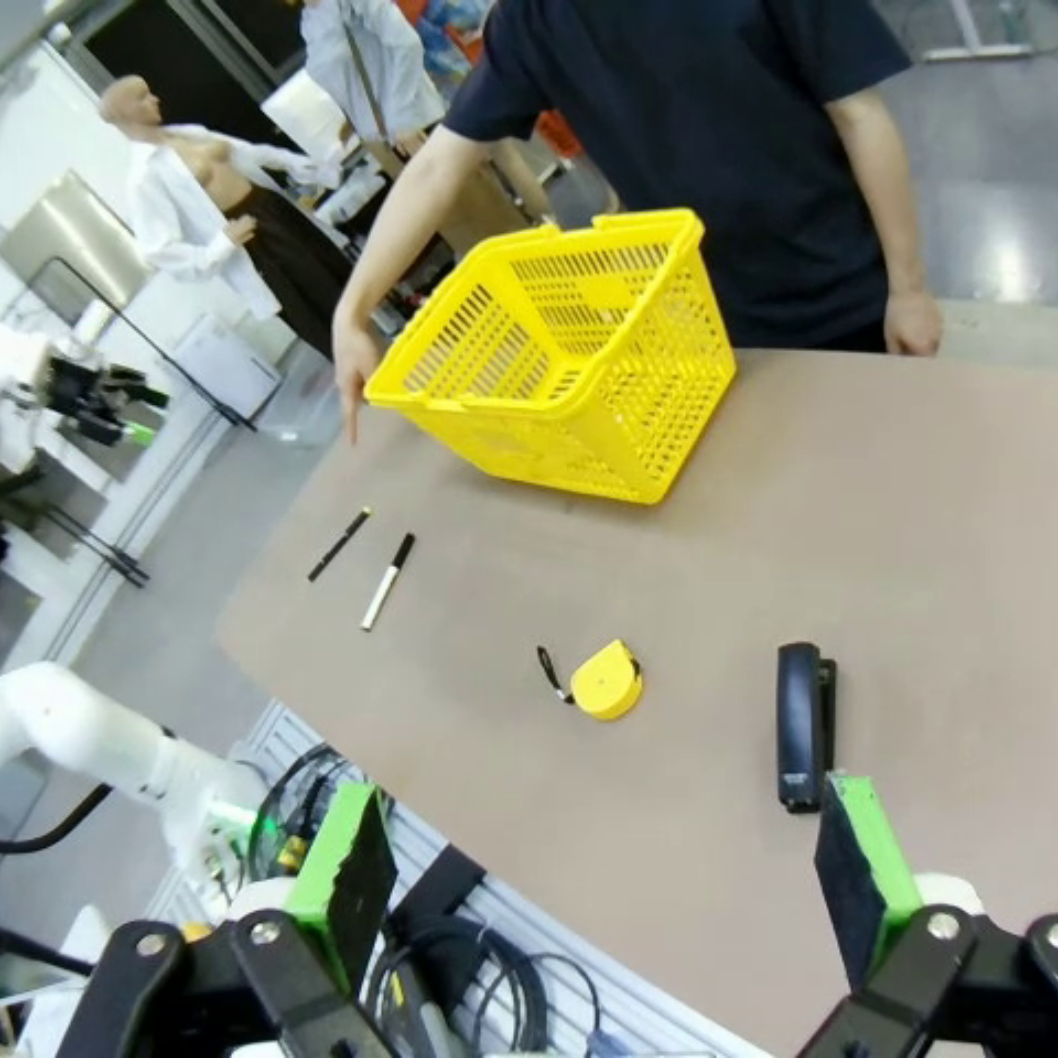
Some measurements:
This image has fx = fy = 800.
**How long is the stapler in reality?**
120 millimetres

**Compute the depth of the stapler in camera coordinates.**
526 millimetres

